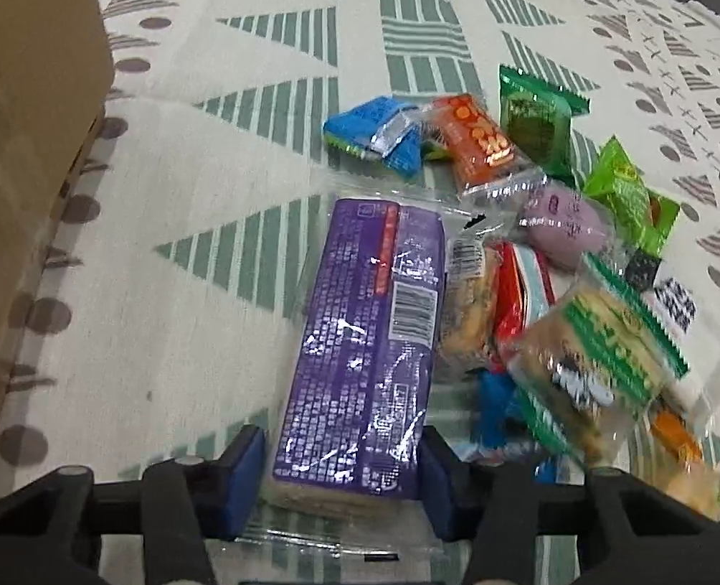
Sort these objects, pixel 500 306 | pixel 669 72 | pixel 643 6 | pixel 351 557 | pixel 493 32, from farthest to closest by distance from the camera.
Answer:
1. pixel 643 6
2. pixel 669 72
3. pixel 493 32
4. pixel 500 306
5. pixel 351 557

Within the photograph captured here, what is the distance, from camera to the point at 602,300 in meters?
0.175

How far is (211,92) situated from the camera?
0.769 ft

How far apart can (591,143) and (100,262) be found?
0.263m

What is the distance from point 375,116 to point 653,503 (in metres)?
0.184

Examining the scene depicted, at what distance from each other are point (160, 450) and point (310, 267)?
8.5 cm

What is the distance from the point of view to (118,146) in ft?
0.671

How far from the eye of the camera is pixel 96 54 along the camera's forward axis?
16.7cm

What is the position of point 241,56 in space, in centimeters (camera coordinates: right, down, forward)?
(-6.1, -12.3, 25.4)

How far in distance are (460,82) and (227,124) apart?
138 mm

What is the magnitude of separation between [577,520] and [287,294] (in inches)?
5.02

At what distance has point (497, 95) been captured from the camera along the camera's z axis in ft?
0.930

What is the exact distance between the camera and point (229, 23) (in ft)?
0.884

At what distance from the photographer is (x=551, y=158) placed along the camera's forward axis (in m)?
0.242

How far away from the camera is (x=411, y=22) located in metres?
0.311

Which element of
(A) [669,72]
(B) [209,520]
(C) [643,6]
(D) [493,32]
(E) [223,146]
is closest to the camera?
(B) [209,520]

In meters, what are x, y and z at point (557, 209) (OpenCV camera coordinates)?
(0.084, -0.035, 0.214)

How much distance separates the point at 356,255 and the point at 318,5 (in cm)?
21.9

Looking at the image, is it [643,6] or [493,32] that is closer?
[493,32]

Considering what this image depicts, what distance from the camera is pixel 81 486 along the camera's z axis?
8.1 centimetres

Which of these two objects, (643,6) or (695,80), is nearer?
(695,80)

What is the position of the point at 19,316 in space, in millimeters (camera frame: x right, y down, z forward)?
(-108, 7, 145)

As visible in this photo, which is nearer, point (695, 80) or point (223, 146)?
point (223, 146)
